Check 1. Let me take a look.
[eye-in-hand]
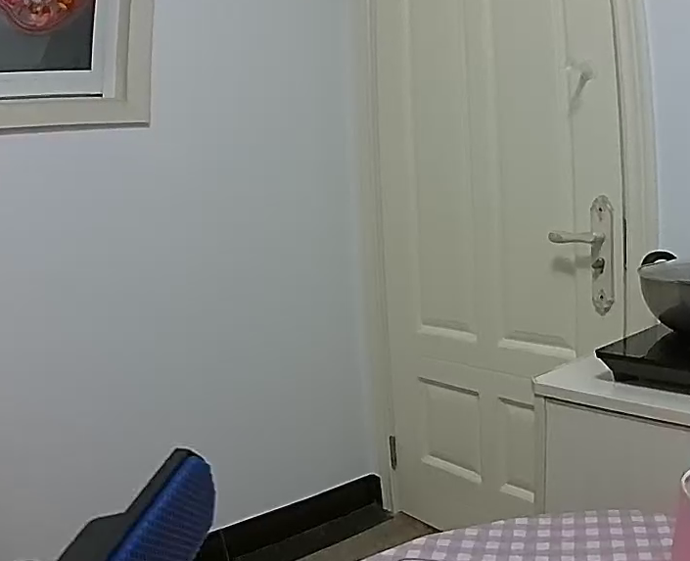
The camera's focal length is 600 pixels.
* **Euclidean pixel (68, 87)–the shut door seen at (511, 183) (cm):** 121
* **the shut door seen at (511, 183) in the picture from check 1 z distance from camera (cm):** 142
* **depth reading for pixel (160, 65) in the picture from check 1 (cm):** 154
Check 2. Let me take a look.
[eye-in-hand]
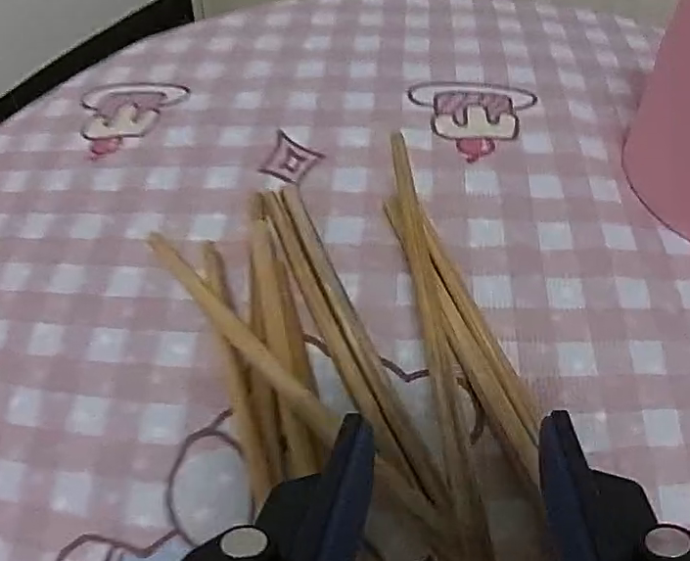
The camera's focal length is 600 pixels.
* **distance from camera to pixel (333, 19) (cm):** 29
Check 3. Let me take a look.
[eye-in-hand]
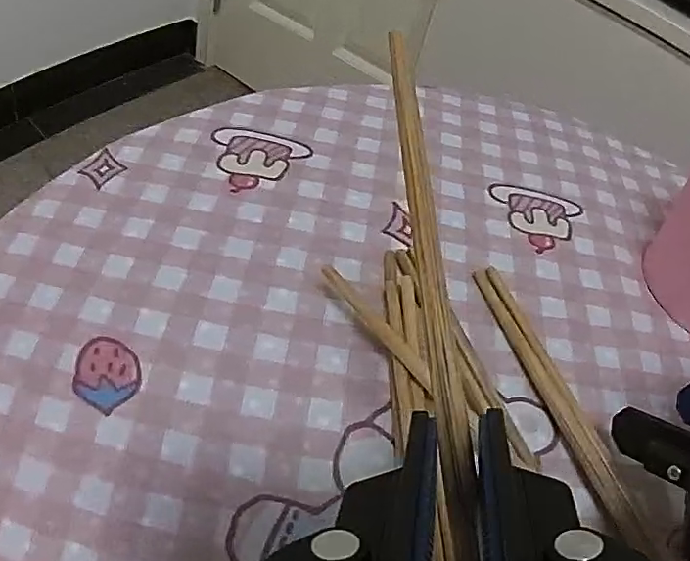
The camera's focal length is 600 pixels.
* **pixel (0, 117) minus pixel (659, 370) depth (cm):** 109
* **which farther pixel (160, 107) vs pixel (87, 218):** pixel (160, 107)
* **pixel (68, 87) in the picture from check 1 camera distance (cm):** 148
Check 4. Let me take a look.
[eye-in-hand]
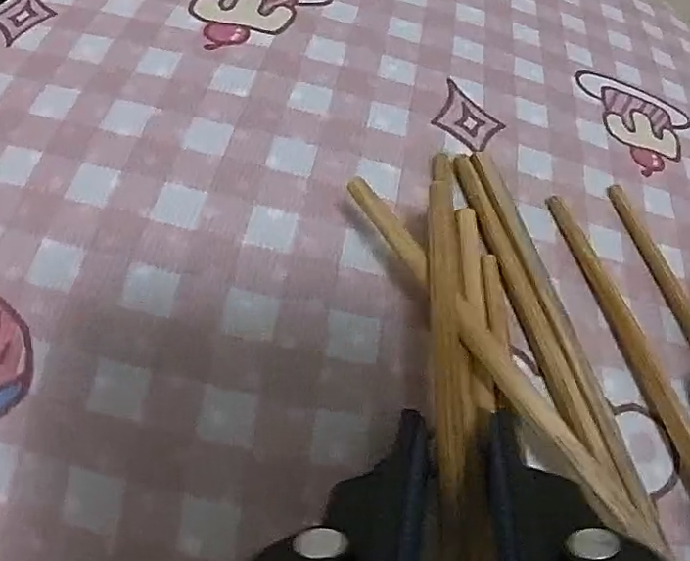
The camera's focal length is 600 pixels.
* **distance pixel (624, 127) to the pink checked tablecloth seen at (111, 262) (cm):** 18
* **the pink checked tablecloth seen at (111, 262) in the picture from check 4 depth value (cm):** 13
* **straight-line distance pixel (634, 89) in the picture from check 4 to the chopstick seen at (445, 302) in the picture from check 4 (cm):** 15
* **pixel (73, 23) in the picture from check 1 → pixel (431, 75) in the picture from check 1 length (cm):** 103
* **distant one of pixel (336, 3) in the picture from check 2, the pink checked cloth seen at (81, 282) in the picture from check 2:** pixel (336, 3) in the picture from check 2
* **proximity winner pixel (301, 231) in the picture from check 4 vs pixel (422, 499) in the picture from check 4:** pixel (422, 499) in the picture from check 4
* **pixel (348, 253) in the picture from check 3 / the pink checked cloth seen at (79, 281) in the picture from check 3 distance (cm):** 12
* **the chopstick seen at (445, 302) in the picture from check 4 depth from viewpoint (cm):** 14
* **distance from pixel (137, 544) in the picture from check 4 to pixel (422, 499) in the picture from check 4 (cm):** 6
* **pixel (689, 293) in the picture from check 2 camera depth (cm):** 18
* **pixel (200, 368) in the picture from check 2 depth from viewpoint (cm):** 17
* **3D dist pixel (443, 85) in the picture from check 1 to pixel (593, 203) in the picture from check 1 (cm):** 57
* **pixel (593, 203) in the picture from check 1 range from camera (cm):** 123
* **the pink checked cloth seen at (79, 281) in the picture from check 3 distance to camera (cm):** 23
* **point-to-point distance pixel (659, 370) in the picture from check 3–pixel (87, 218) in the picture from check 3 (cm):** 27
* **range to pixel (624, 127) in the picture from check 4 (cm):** 20
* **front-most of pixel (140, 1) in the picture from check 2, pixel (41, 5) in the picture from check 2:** pixel (41, 5) in the picture from check 2
